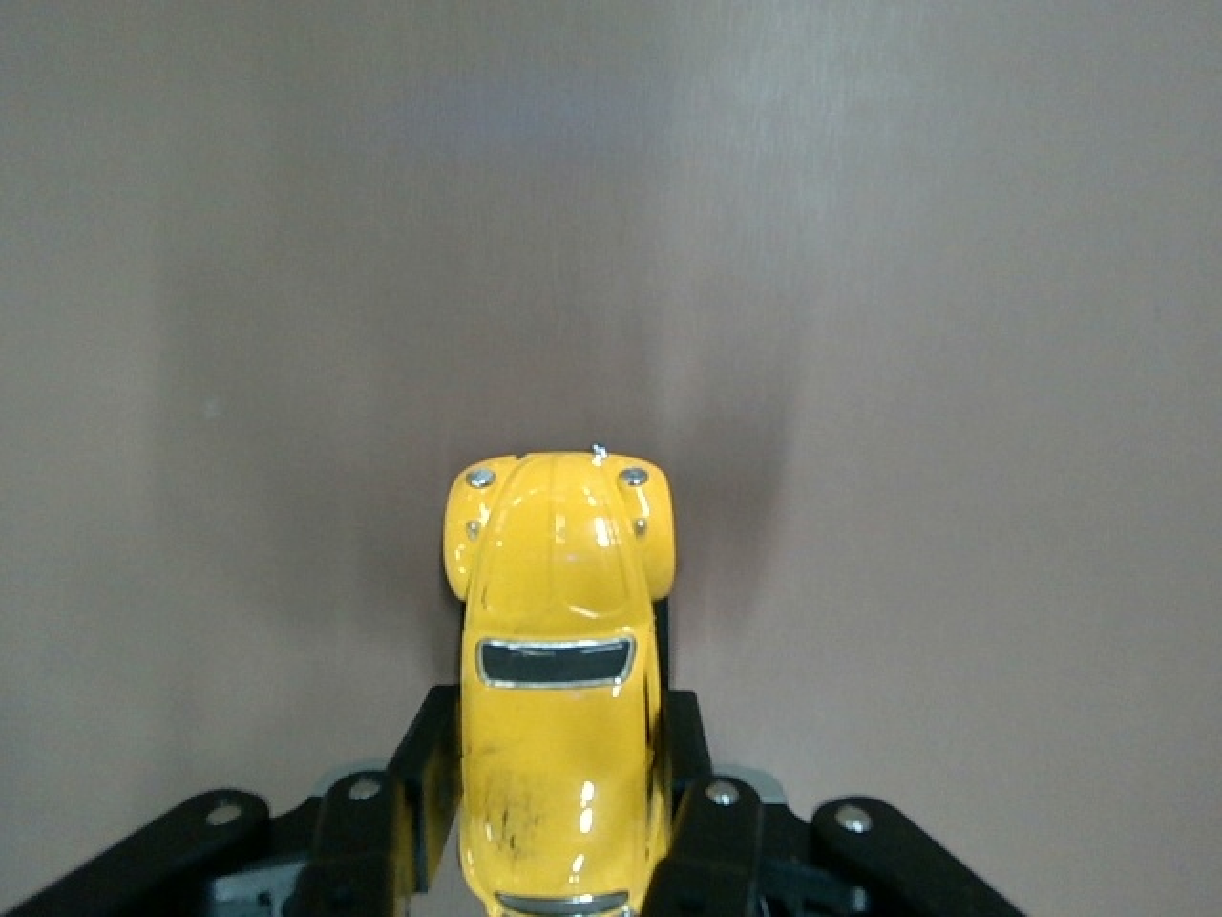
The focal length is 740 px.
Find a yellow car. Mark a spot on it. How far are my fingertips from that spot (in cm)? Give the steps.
Where the fingertips would meet: at (567, 730), depth ≈ 16.4 cm
Yellow car: at (558, 543), depth ≈ 13.7 cm
Forward = object depth - fingertip depth = 13.7 - 16.4 = -2.7 cm
Right of the fingertips ≈ 0.0 cm
Down from the fingertips ≈ -4.5 cm
Distance = √(forward² + right² + down²) = √((-2.7)² + 0.0² + (-4.5)²) = 5.2 cm
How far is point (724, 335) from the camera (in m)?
0.16
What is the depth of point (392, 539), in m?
0.16
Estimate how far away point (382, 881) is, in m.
0.09
